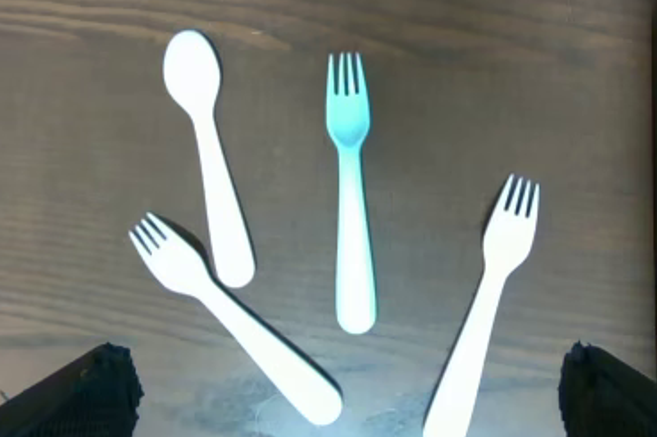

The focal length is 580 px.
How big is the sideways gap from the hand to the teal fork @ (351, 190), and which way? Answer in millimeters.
right: 5mm
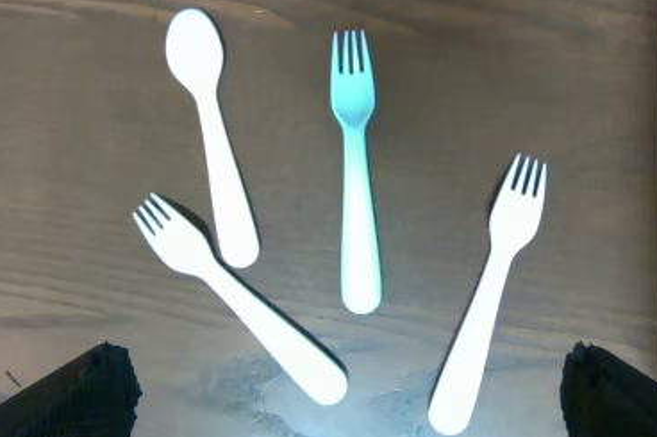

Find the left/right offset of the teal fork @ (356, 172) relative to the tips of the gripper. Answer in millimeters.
right: 8mm
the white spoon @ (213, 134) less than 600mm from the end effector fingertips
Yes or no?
yes
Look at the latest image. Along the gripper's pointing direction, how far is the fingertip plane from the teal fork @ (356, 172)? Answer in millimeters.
around 231mm
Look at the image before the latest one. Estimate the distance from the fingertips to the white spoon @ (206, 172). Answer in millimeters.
around 267mm
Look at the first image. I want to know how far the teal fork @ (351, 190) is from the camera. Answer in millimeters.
around 339mm
